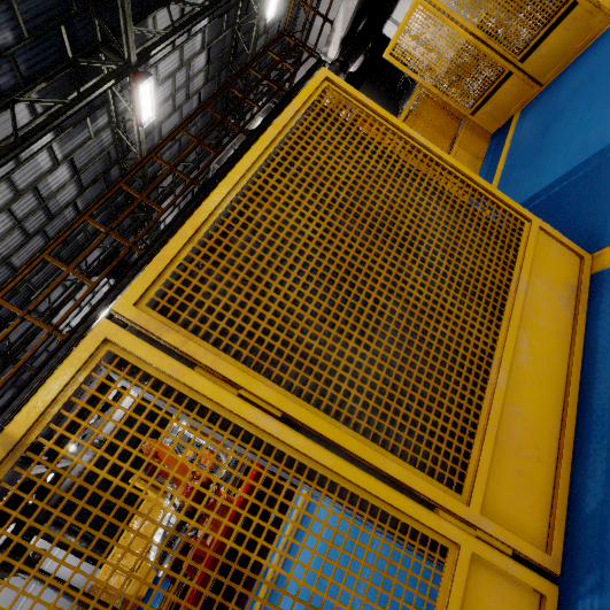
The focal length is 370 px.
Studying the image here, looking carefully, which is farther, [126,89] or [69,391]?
[126,89]

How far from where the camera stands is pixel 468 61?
209 inches

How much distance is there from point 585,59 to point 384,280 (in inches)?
192

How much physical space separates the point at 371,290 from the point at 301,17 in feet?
83.5

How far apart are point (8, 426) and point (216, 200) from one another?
3.80 ft

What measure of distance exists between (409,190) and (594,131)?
2.36 m

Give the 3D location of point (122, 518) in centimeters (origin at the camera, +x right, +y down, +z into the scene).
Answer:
(-824, 959, 1739)

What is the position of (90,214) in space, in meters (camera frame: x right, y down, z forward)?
(-4.13, -1.76, 7.07)

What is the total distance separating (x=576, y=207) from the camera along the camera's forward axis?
9.70 ft

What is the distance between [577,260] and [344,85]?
6.48 ft

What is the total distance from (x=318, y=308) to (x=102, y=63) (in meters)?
11.1

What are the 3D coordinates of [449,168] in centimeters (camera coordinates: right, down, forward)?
(96, -91, 238)

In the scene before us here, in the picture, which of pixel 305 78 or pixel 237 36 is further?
pixel 237 36

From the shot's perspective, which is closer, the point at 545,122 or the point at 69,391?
the point at 69,391

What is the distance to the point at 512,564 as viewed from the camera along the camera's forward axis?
164 centimetres

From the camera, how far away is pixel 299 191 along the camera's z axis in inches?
76.5

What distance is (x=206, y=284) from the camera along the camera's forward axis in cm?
163

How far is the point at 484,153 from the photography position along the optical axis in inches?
227

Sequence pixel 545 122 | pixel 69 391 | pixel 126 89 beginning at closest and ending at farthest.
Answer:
pixel 69 391, pixel 545 122, pixel 126 89

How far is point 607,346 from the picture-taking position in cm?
205

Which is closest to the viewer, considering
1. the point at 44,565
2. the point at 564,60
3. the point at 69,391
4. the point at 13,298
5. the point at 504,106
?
the point at 69,391

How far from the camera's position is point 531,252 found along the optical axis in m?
2.32

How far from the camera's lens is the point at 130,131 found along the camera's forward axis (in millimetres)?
13214
